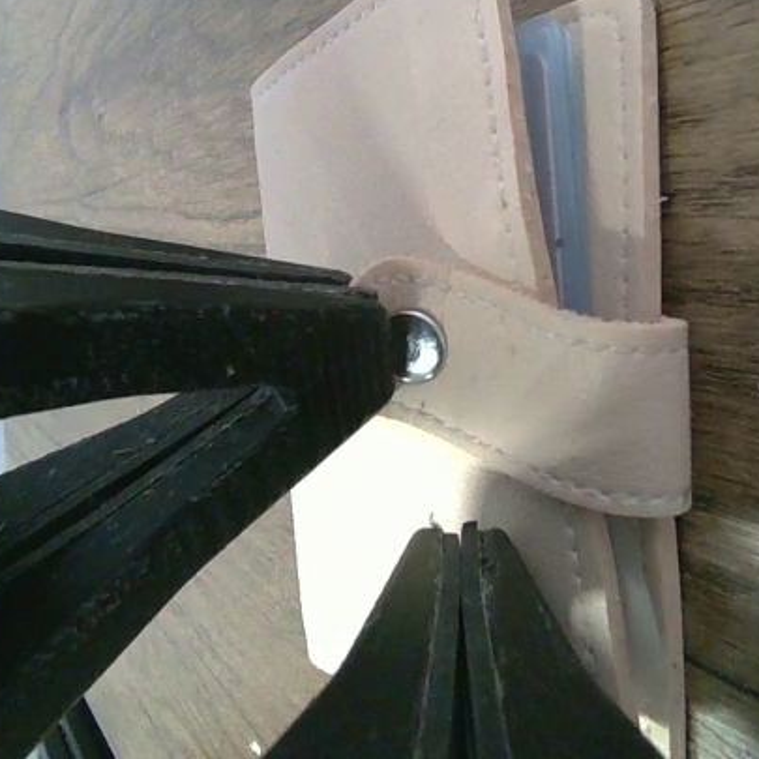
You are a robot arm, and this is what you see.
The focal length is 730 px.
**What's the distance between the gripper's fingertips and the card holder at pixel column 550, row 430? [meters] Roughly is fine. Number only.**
0.03

